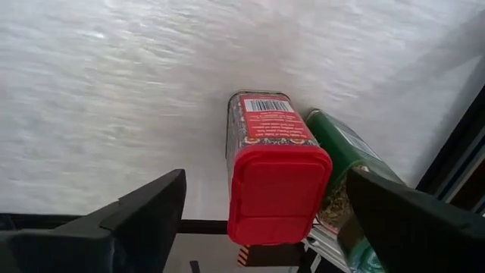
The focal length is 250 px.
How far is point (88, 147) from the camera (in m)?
0.19
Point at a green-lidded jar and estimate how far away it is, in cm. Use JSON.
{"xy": [345, 171], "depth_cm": 11.7}
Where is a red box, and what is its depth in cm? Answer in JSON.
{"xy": [274, 174], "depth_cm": 10.3}
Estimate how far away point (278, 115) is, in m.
0.13
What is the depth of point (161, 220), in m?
0.08
